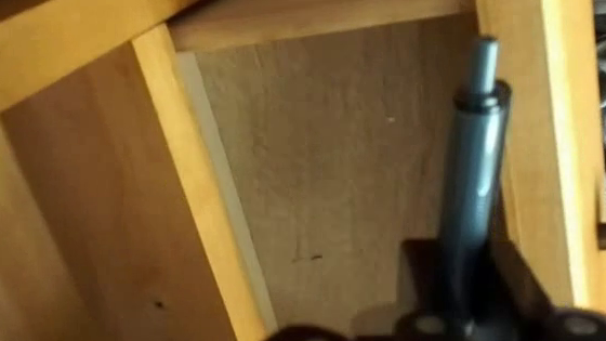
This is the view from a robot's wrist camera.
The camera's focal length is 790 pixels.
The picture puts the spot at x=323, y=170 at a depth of 12.3 inches.
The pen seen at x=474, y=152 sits 5.7 inches from the camera.
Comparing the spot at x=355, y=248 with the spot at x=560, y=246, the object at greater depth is the spot at x=355, y=248.
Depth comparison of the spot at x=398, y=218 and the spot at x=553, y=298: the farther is the spot at x=398, y=218.
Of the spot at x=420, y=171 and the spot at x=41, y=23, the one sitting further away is the spot at x=420, y=171.
